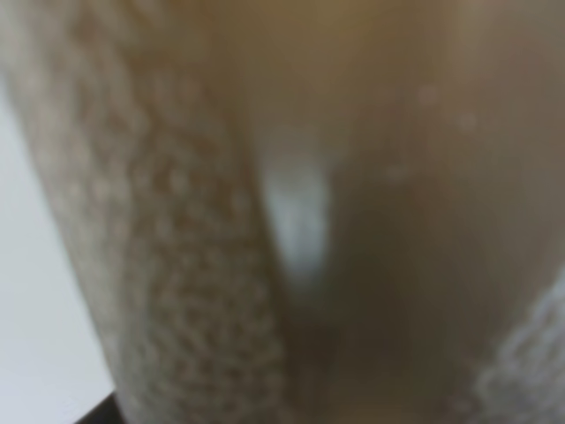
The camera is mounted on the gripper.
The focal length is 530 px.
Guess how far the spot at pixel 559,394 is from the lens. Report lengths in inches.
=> I'd say 3.6 inches.
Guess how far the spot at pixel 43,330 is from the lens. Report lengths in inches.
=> I'd say 7.9 inches.
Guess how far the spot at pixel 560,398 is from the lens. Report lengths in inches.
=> I'd say 3.6 inches.
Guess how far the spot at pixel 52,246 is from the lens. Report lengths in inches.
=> I'd say 7.7 inches.
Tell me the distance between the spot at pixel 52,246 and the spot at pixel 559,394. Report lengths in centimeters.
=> 16.7 centimeters or so.
